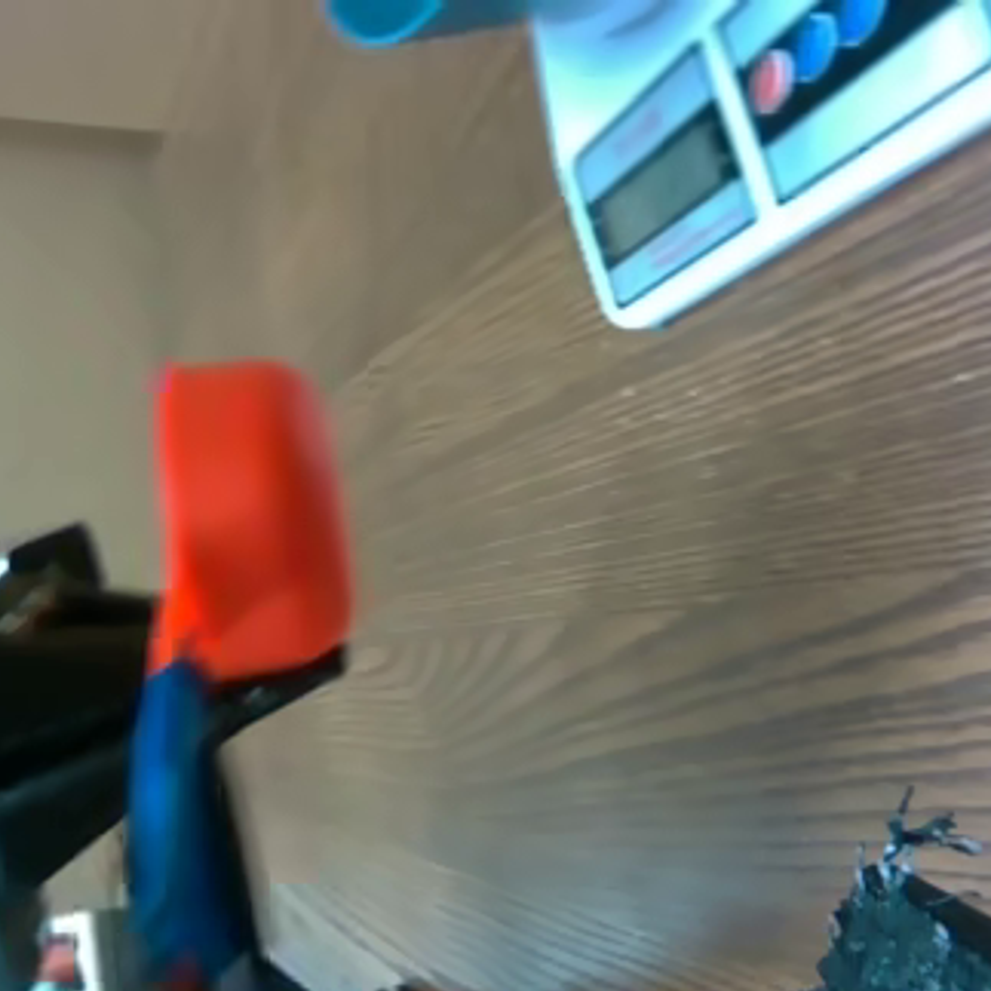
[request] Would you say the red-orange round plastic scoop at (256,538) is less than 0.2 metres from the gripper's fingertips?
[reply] yep
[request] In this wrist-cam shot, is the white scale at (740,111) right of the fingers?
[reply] yep
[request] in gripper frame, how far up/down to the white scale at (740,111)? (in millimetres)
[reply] 67 up
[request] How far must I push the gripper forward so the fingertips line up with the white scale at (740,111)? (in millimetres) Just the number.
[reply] 227
